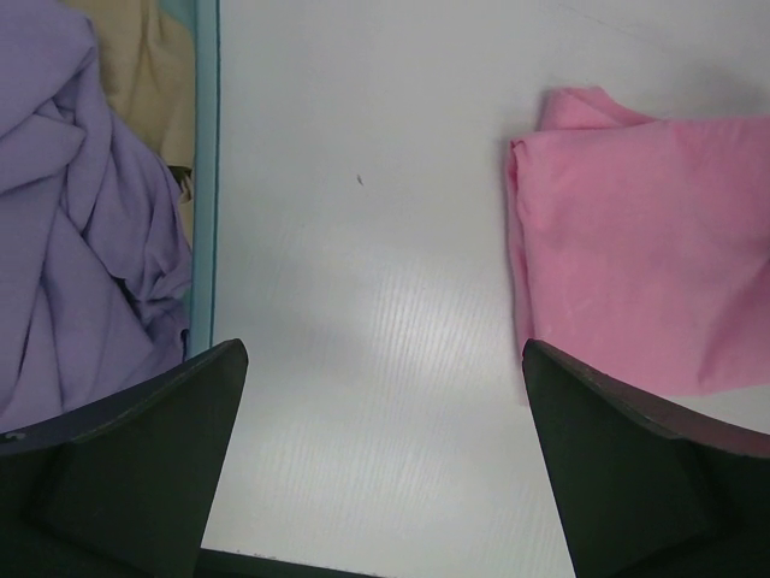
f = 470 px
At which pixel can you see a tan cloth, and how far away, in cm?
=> column 146, row 72, 27.0 cm
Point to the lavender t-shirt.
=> column 72, row 230
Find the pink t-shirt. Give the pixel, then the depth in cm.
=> column 638, row 277, 34.3 cm
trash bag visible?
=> no
